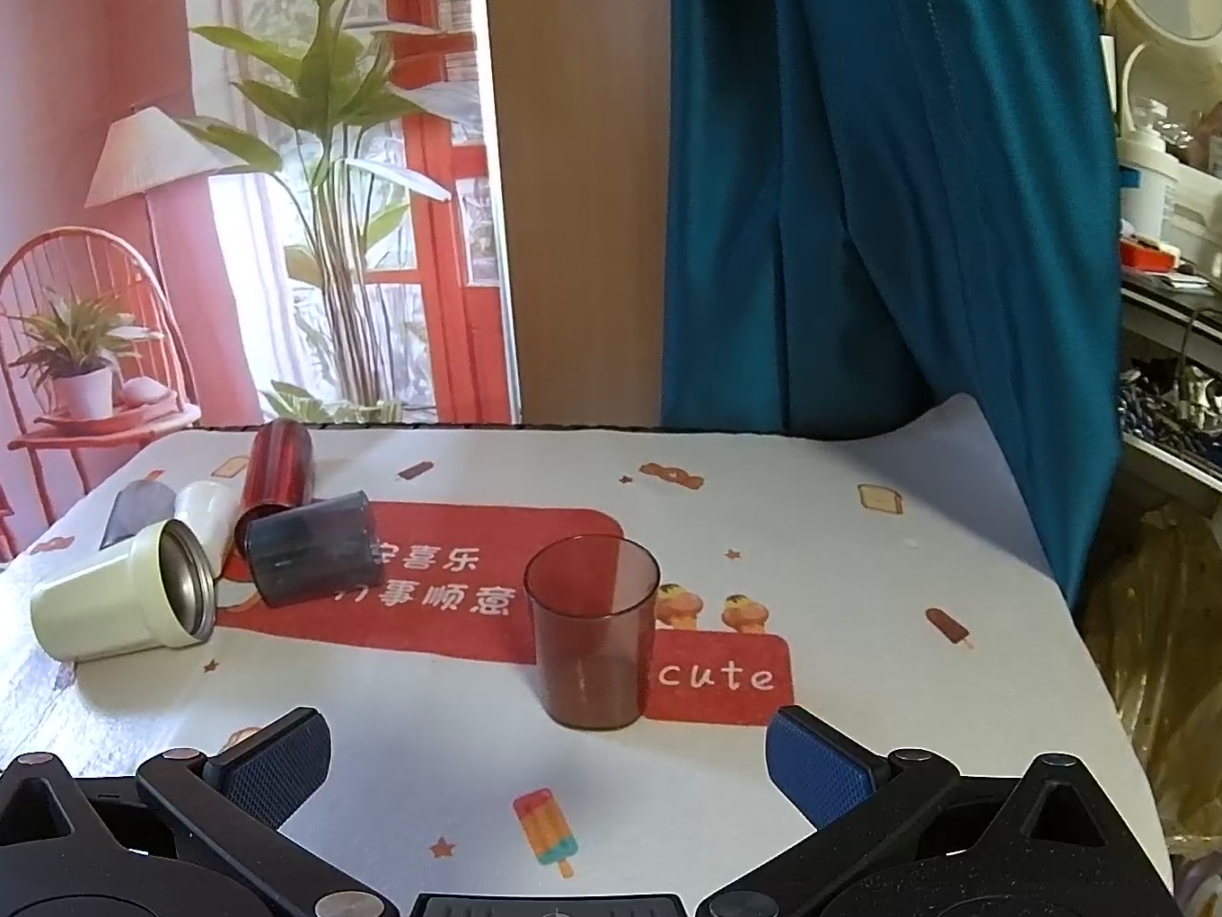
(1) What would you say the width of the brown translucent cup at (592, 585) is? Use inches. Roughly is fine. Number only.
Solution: 2
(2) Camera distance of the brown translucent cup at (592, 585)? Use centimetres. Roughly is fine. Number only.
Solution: 36
